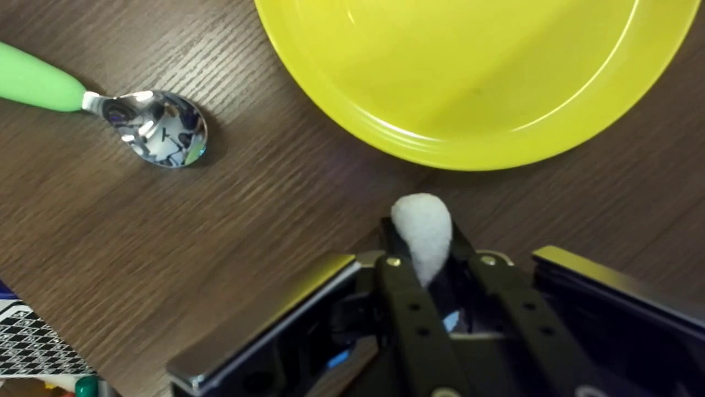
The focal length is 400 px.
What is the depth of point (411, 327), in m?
0.093
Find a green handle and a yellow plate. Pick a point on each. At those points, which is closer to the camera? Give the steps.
Green handle: pixel (40, 86), depth ≈ 15.1 cm
Yellow plate: pixel (473, 84), depth ≈ 17.3 cm
Comparison: 15.1 < 17.3
Closer to the camera: green handle
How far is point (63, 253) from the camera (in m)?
0.176
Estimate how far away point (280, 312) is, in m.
0.098
